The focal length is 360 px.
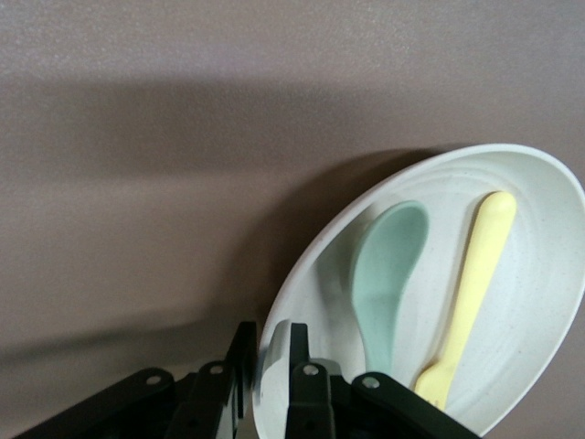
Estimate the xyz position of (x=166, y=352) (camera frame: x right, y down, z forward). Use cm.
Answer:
(-5.5, 5.5, 15.1)

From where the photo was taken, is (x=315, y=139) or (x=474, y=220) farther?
(x=474, y=220)

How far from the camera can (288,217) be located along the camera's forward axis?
14.9 cm

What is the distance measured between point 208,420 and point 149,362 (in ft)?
0.247

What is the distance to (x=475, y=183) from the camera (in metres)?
0.173

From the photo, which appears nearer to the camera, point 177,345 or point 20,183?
point 20,183

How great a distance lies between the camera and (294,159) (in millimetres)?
141

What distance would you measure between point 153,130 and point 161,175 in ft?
0.051

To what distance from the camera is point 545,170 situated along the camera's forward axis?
16.2 centimetres

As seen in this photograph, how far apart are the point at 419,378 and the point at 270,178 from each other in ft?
0.516

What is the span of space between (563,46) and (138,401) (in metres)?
0.233

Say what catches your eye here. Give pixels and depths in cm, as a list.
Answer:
- spoon (384, 275): 15.1 cm
- plate (544, 275): 20.8 cm

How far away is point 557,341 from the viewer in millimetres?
214

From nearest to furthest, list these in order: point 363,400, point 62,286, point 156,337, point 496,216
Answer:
point 363,400 < point 62,286 < point 156,337 < point 496,216

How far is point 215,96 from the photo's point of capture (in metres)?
0.123

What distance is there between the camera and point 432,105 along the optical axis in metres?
0.156

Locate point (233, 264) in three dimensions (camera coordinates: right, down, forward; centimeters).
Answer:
(-2.6, 1.7, 14.8)

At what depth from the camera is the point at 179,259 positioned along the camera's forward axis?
138 millimetres
